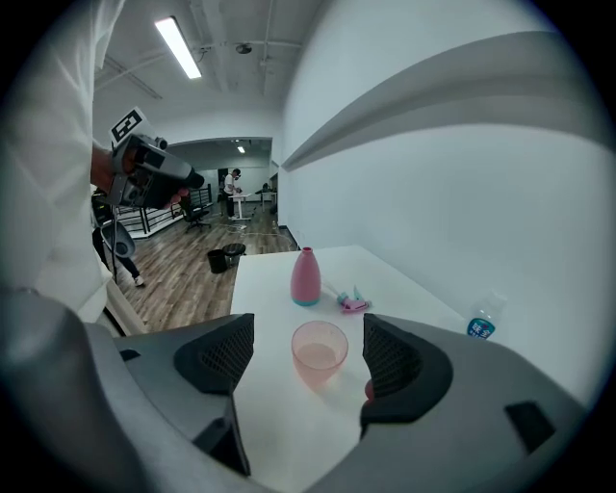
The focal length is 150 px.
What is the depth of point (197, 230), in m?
3.221
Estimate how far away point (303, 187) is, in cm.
197.8
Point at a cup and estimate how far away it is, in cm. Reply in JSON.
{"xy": [320, 351], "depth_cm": 21.6}
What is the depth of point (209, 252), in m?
1.741
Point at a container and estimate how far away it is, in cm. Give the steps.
Position in the image: (305, 276)
Edge pixels: (292, 276), (320, 276)
Apparent size = 320 − 292 = 28 px
True size ≈ 6.9 cm
Distance = focal length × true size ÷ apparent size = 150 × 6.9 ÷ 28 = 37.0 cm
